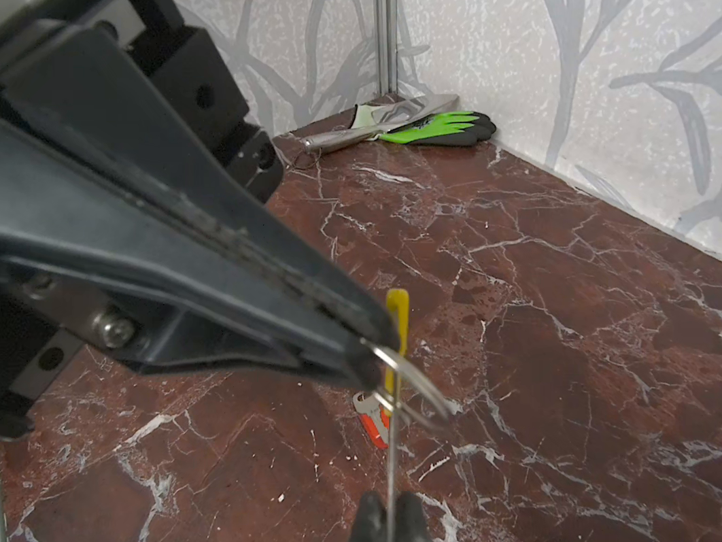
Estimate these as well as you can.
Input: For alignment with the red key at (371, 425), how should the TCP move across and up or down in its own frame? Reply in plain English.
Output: The gripper should go 0.3 inches left and 8.7 inches down.
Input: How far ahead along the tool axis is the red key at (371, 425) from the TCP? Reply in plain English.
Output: About 9.2 inches along the axis.
